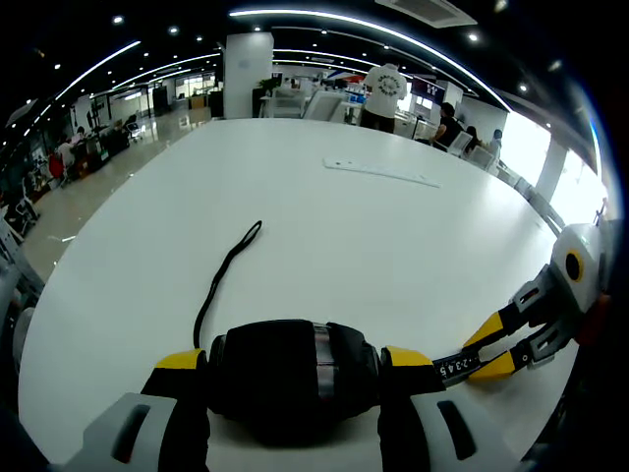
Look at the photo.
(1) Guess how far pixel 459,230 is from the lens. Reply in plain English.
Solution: 29.2 centimeters.
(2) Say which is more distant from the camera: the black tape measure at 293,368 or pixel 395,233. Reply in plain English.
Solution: It's pixel 395,233.
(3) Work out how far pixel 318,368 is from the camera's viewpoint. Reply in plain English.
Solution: Somewhere near 6.6 centimeters.
